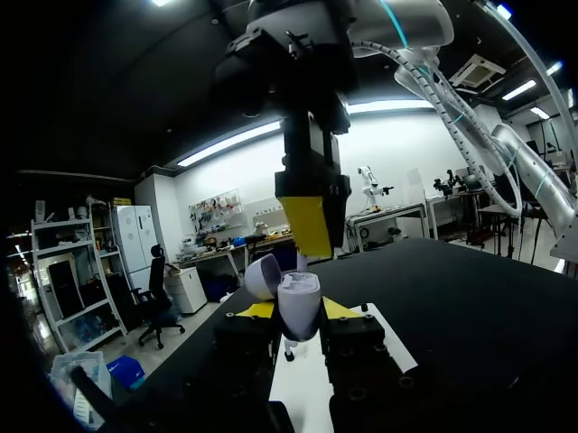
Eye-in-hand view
extra depth of the surface at (x=407, y=111) over the surface at (x=234, y=319) = 265 centimetres
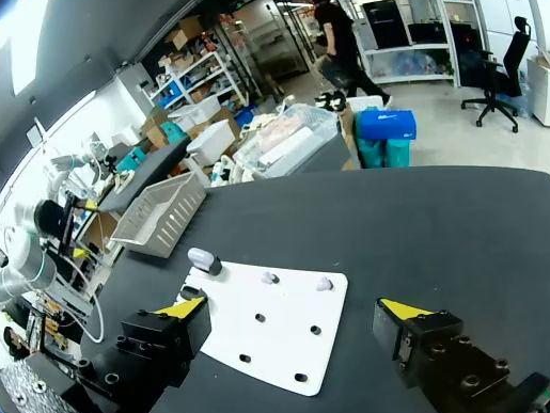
extra depth of the surface at (x=240, y=121) over the surface at (x=320, y=255) = 288 centimetres
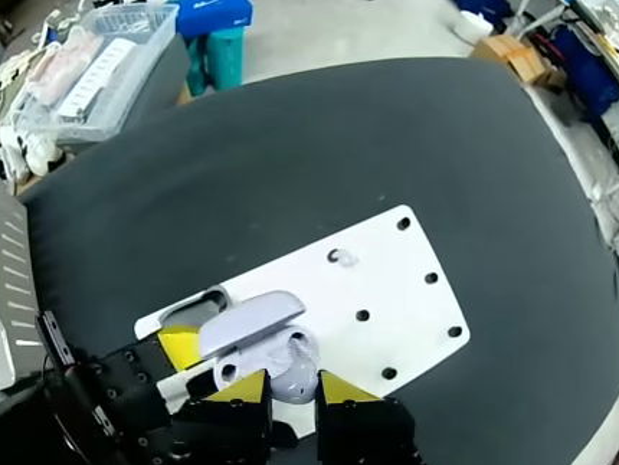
extra depth of the surface at (x=413, y=131) over the surface at (x=271, y=197) = 5 centimetres
